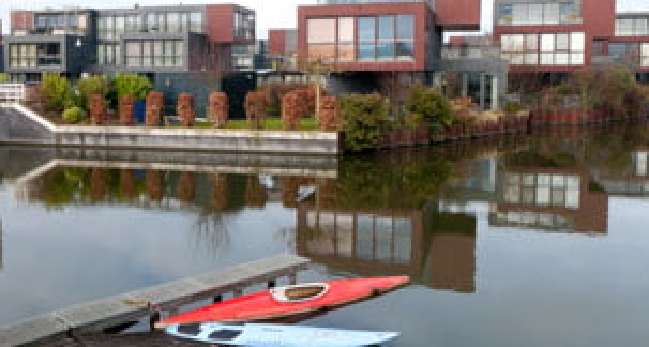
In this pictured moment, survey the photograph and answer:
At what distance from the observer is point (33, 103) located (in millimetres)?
45562

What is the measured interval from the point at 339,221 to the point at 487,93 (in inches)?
1388

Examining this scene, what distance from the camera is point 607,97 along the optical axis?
67.7 m

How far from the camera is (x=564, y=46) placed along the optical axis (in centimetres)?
7079

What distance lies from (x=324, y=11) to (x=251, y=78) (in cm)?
1156

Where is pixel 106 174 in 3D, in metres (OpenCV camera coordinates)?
(-8.49, 0.04, 33.55)

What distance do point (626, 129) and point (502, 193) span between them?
36831 millimetres

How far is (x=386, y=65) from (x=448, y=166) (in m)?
12.0

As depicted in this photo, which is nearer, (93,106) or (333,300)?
(333,300)

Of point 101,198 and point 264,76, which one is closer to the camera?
point 101,198

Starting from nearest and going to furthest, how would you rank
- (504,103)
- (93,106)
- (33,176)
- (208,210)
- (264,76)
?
(208,210) < (33,176) < (93,106) < (504,103) < (264,76)

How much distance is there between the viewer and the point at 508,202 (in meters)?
27.8

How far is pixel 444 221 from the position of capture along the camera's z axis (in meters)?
24.0

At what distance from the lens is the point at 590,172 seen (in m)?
36.2

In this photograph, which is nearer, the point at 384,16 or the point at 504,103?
the point at 384,16

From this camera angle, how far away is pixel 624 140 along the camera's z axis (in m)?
53.0

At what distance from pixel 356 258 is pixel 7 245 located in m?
8.10

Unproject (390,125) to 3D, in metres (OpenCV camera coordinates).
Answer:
(3.15, -2.29, 42.10)

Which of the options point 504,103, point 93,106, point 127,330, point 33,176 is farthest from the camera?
point 504,103

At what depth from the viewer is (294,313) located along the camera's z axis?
1454cm

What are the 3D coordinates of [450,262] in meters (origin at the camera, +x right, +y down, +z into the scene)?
(2.76, 1.96, 19.21)

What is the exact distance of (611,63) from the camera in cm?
7793

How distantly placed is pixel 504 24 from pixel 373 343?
6451cm
